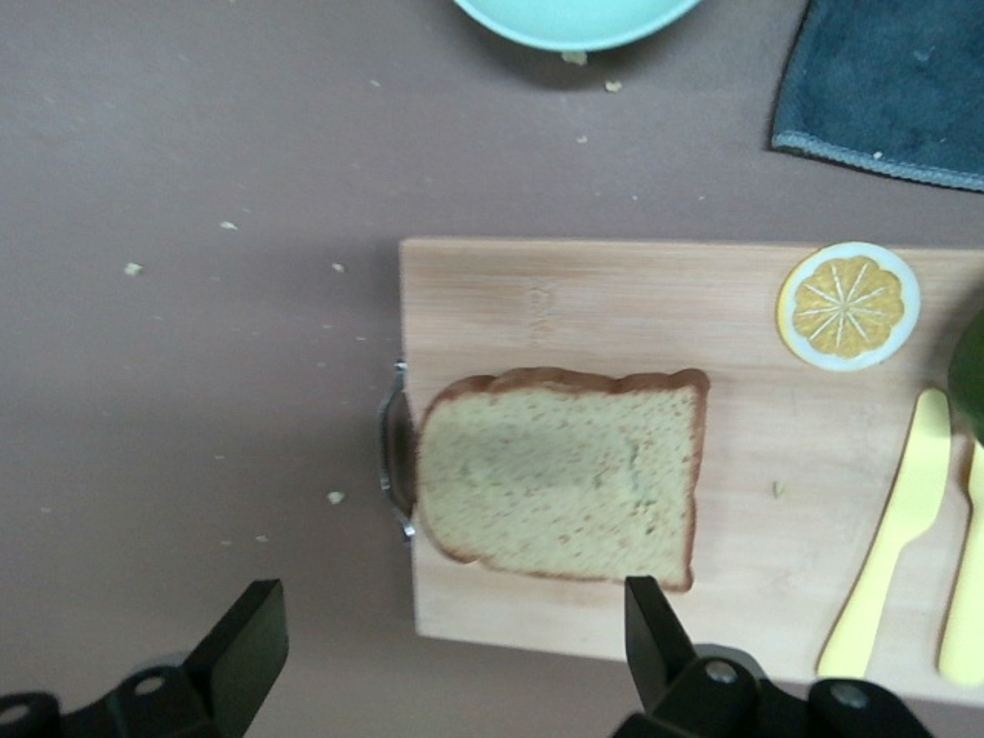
Q: Suppose a robot drags the yellow knife @ [924, 468] a little to the left. Relative to the image, is that away from the centre or toward the centre?
A: toward the centre
Q: Should a person facing the camera turn left to look at the cutting board @ [804, 442]?
A: yes
